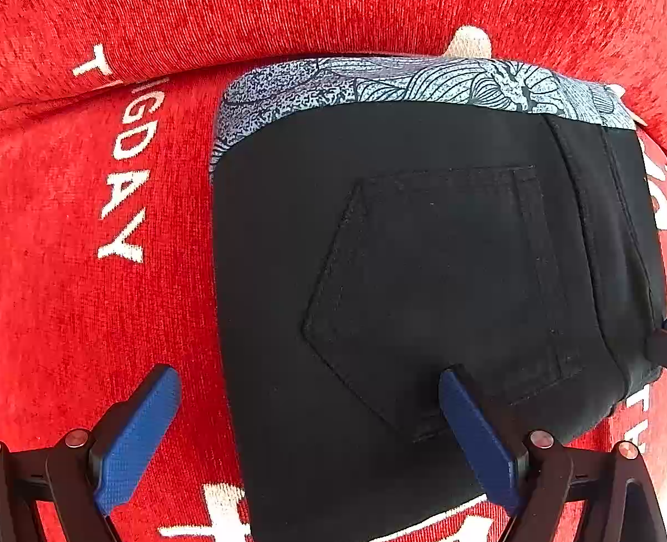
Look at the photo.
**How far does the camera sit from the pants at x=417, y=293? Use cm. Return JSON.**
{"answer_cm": 14.7}

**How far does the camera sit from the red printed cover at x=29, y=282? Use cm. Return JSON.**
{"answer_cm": 20.7}

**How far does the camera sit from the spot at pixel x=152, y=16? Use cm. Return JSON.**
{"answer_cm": 17.7}

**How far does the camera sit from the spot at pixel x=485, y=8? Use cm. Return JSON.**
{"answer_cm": 20.0}

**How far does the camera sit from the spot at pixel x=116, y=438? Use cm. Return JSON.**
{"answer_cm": 6.6}

